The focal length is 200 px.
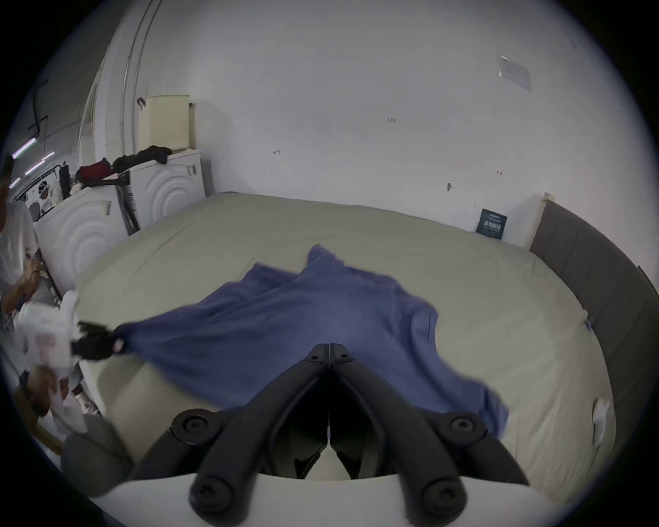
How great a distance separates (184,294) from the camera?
0.367 m

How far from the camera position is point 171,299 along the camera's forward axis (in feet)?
1.151

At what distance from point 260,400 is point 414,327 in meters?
0.302

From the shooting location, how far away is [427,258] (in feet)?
1.772

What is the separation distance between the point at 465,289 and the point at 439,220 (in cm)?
62.8

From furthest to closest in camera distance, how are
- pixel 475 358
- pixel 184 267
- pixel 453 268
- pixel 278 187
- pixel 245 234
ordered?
1. pixel 278 187
2. pixel 245 234
3. pixel 453 268
4. pixel 184 267
5. pixel 475 358

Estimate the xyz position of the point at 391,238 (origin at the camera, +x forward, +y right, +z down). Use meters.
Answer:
(0.641, 0.211, -0.085)

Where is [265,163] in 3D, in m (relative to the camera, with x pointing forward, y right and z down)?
(1.073, -0.404, -0.630)

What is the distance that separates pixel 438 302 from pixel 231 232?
671 millimetres

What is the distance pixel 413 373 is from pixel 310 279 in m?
0.269

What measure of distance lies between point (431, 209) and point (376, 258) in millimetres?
623

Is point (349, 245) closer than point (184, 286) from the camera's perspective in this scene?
No

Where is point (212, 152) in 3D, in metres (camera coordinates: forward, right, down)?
(1.135, -0.876, -0.835)

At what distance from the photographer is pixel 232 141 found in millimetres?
1050

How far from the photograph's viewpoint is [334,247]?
56.6 centimetres

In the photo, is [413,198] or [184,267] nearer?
[184,267]

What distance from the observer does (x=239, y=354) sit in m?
0.268

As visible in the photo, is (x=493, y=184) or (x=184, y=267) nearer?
(x=184, y=267)

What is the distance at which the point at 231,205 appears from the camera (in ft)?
2.981

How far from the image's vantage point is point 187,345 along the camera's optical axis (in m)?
0.261

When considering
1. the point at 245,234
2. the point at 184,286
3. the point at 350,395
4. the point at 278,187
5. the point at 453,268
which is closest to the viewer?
the point at 350,395

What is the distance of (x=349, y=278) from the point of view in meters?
0.406

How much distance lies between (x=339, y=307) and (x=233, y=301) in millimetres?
208
